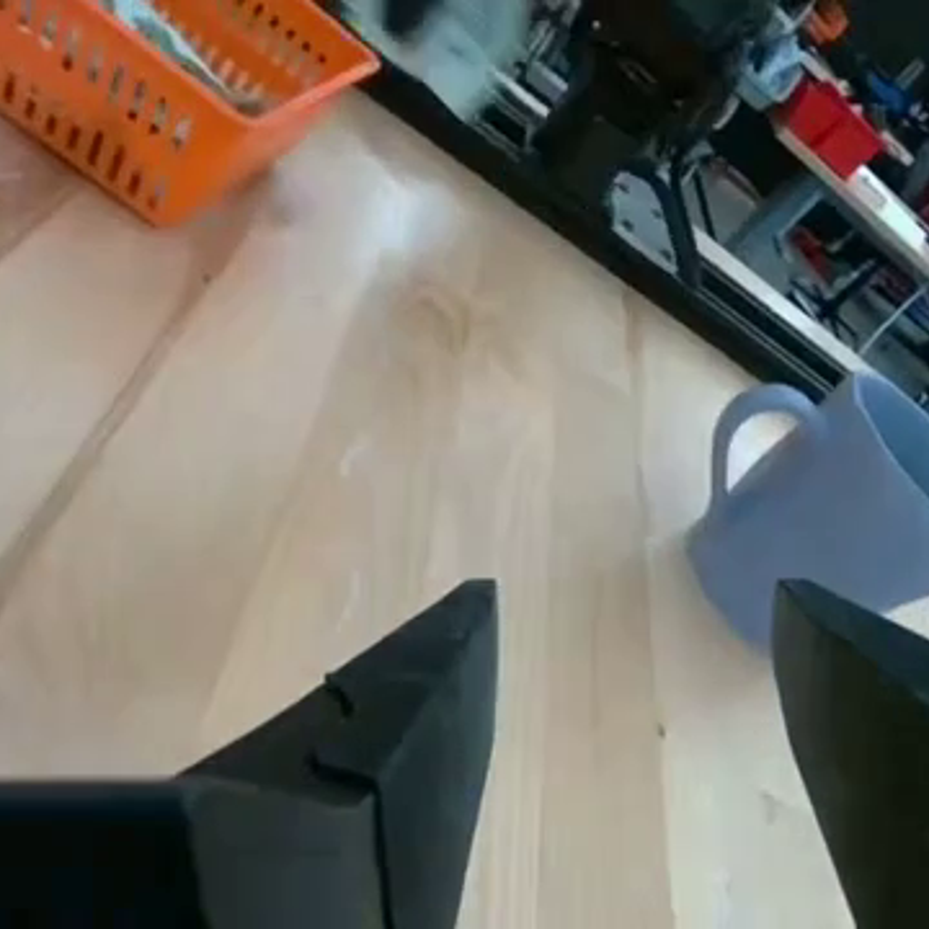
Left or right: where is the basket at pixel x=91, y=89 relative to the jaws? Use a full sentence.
Relative to the gripper, the basket at pixel x=91, y=89 is on the left.

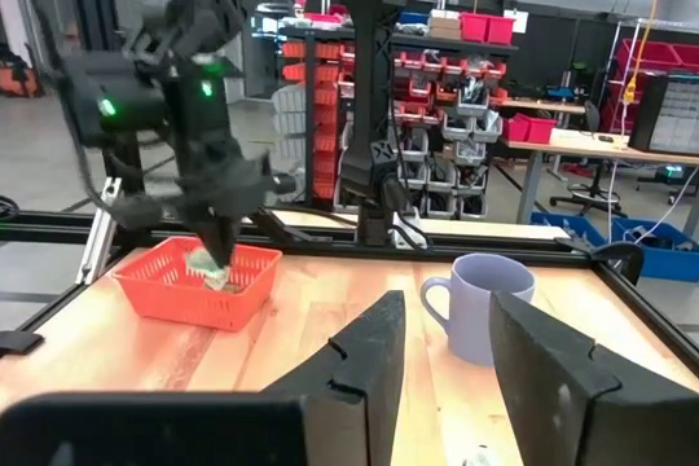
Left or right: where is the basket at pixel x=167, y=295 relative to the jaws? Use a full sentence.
Relative to the gripper, the basket at pixel x=167, y=295 is on the left.

